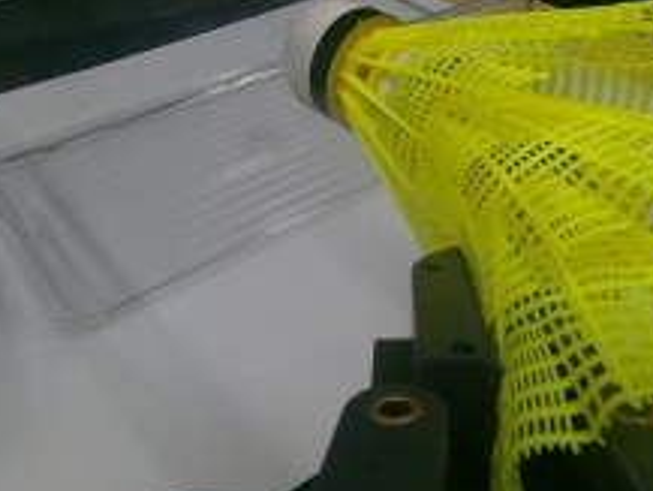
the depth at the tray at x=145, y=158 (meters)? around 0.245 m
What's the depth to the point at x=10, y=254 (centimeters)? around 30.7 cm
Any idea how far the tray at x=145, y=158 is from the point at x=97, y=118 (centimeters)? around 17.4 cm
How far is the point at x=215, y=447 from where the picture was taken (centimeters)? around 22.0 cm
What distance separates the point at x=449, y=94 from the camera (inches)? around 4.7 in
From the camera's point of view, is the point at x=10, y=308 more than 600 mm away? no
